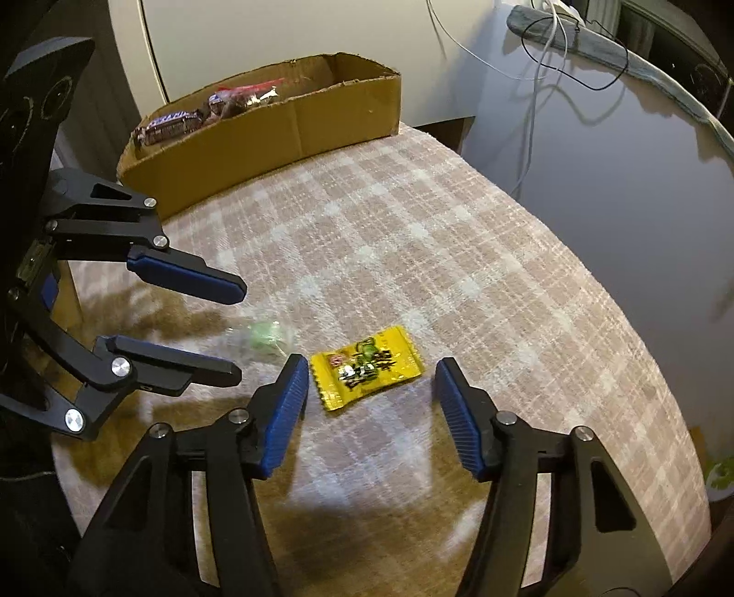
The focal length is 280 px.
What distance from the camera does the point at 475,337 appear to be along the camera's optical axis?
0.136m

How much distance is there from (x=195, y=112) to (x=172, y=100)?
0.430 ft

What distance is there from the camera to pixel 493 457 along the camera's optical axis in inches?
2.46

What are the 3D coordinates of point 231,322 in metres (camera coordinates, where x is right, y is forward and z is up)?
(-0.075, 0.141, -0.018)

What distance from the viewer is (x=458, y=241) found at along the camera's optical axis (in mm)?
170

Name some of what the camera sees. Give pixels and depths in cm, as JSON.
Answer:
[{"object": "table", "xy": [459, 229], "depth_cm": 17.5}, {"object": "yellow candy", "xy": [365, 367], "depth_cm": 12.3}]

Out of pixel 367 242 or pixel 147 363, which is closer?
pixel 147 363

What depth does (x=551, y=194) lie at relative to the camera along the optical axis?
499mm

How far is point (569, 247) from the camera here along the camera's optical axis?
511mm

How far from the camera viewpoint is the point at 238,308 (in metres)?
0.146

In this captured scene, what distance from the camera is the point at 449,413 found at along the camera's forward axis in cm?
9.8

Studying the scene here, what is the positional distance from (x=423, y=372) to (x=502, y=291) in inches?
2.72

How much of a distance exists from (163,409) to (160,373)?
5.6 centimetres

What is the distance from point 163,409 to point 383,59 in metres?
0.533

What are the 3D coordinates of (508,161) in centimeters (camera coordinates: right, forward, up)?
(33.1, 56.2, 30.2)

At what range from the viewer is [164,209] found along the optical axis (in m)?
0.181

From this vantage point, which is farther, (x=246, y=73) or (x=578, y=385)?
(x=246, y=73)

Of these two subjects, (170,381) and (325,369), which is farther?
(325,369)
